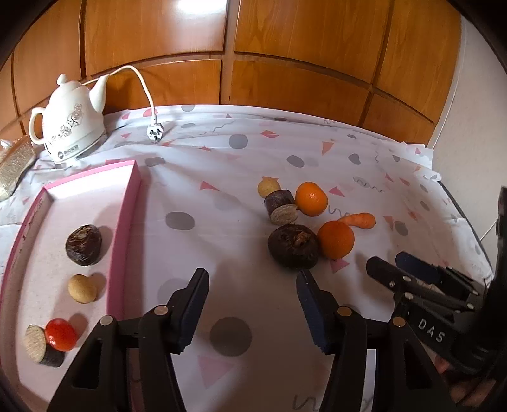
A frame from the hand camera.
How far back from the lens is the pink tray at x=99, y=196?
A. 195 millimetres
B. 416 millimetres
A

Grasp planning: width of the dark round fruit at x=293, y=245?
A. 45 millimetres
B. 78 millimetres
A

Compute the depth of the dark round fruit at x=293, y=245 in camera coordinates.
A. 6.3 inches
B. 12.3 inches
A

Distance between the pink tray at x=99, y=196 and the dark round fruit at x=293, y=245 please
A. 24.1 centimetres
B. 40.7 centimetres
A

